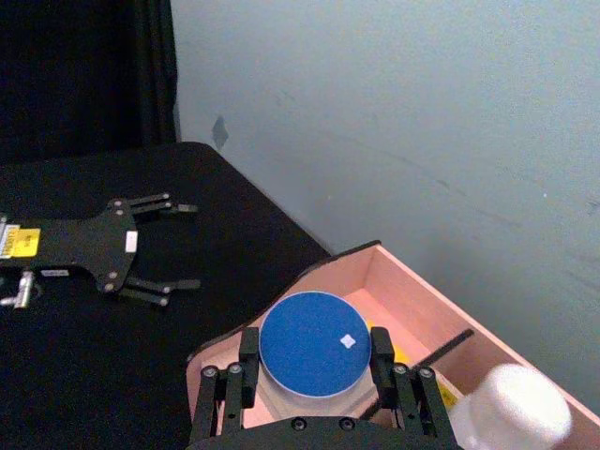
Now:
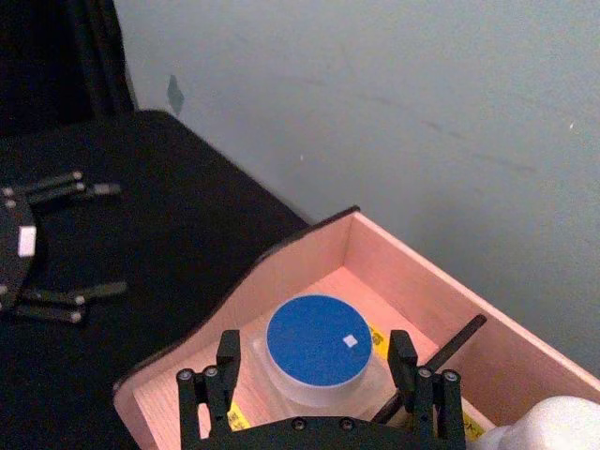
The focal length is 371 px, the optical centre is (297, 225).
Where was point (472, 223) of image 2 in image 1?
[470, 264]
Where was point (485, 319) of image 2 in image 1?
[472, 332]
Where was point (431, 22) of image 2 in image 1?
[446, 106]
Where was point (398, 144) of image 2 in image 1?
[414, 195]
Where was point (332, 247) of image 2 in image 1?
[356, 272]
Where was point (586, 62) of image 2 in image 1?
[556, 150]
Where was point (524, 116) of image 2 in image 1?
[513, 183]
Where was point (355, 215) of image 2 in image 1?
[377, 247]
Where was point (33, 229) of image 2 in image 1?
[135, 233]
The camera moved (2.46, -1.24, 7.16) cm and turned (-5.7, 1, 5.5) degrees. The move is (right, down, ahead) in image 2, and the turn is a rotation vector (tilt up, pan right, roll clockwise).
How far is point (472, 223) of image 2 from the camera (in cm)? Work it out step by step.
In image 1: (470, 264)
Lens distortion: small
With the camera's turn undone = (470, 264) rotated by (5.7, -1, -5.5) degrees = (463, 211)
Disparity in y = 211 − 223 = -12 px
Pixels from centre = 211 − 225 = -14 px
Depth = (focal length × move down − pixels from centre × move ahead) / disparity = (371 × (-1.24) − (-14) × 7.16) / (-12) = (-460.04 − (-100.24)) / (-12) = -359.8 / (-12) = 30.0 cm
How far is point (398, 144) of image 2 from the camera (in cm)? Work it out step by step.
In image 1: (414, 195)
Lens distortion: small
With the camera's turn undone = (414, 195) rotated by (5.7, -1, -5.5) degrees = (403, 147)
Disparity in x = 403 − 398 = 5 px, too small to triangulate
Estimated depth ≈ 32.6 cm
